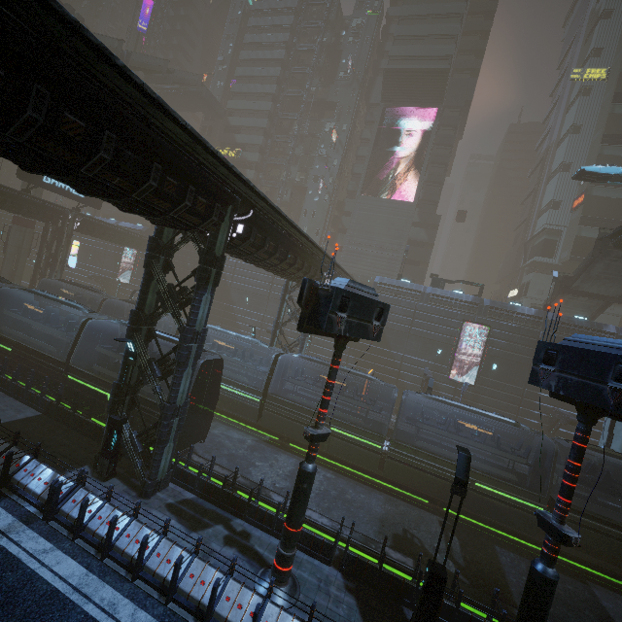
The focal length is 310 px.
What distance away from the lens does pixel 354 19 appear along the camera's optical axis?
52.8 meters

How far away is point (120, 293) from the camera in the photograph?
1898 inches

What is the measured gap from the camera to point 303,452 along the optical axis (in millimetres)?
20609

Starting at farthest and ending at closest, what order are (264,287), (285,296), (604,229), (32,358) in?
(264,287) → (604,229) → (285,296) → (32,358)

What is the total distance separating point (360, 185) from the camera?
4909 cm

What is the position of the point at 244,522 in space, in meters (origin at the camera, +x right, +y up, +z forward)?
(-2.54, -8.06, 11.85)

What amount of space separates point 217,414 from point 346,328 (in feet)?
58.2

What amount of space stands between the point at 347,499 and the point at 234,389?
986 cm

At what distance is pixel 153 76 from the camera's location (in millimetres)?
46469

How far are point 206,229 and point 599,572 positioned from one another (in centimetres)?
2498

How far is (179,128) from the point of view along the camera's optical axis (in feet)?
25.5

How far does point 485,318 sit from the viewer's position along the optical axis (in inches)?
1288

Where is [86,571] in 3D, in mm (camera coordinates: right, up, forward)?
(-6183, -7171, 8547)

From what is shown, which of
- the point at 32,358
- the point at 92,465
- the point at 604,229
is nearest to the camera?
the point at 92,465

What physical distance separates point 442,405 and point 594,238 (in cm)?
3487

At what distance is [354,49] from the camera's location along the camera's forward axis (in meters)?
52.4

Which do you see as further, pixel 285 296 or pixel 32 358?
pixel 285 296

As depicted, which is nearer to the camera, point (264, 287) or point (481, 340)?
point (481, 340)

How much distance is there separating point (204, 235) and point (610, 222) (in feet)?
185

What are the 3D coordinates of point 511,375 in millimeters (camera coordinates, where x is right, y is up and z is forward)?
(20519, -6608, 31797)

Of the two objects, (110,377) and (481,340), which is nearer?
(110,377)

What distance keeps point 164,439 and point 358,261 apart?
40803 mm

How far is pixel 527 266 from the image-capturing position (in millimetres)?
52094
